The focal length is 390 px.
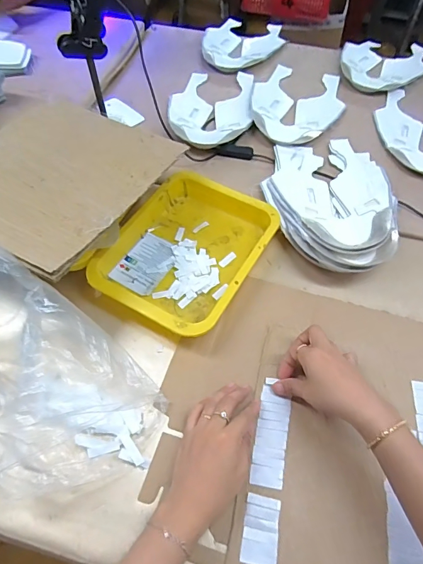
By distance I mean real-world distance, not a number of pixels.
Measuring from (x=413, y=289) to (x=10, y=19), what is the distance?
1016mm

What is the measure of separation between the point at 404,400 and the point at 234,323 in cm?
23.0

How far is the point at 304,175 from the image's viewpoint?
67.6 centimetres

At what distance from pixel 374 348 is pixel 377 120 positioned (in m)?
0.492

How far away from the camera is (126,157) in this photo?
56.8cm

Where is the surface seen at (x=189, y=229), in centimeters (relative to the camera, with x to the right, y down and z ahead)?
(-3.5, -8.4, 62.3)

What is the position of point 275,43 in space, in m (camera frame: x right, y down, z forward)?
(0.148, -0.553, 0.905)

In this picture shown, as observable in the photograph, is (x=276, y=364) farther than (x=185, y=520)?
Yes

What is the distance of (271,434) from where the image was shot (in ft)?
1.502

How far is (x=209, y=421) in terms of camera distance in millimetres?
434

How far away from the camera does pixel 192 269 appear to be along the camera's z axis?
57.6 centimetres

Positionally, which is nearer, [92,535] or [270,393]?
[92,535]

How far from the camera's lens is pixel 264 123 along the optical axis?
739mm

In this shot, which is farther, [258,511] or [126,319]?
[126,319]

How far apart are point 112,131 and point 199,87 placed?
0.997ft

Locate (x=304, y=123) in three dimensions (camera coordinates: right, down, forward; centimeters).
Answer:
(17.9, -30.5, 75.4)

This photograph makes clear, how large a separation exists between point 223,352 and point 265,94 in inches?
22.43

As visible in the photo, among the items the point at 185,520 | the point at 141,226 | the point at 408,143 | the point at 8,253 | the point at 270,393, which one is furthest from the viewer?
the point at 408,143

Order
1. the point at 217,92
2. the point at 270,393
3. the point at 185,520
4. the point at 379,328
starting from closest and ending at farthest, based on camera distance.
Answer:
1. the point at 185,520
2. the point at 270,393
3. the point at 379,328
4. the point at 217,92

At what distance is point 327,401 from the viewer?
40.8 centimetres

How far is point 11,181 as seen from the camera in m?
0.527

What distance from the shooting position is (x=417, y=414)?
0.470 metres

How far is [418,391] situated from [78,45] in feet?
2.167
